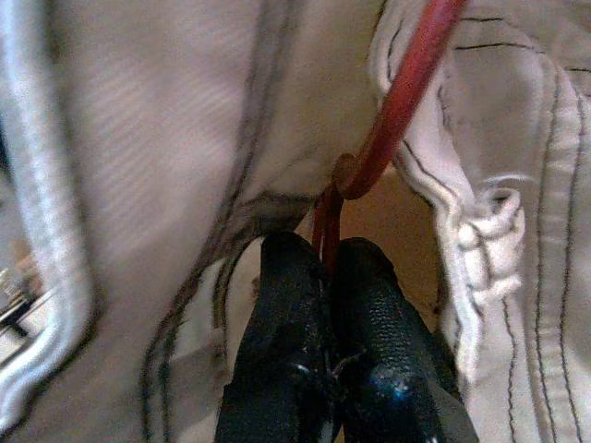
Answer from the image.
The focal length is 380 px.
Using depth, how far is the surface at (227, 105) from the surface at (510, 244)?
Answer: ~0.061 m.
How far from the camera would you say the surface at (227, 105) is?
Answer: ~0.064 m.
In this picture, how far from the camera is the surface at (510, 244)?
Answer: ~0.075 m.
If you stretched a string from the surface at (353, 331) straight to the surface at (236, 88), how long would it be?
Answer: ~0.045 m.
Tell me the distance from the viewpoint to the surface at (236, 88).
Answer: ~0.062 m.
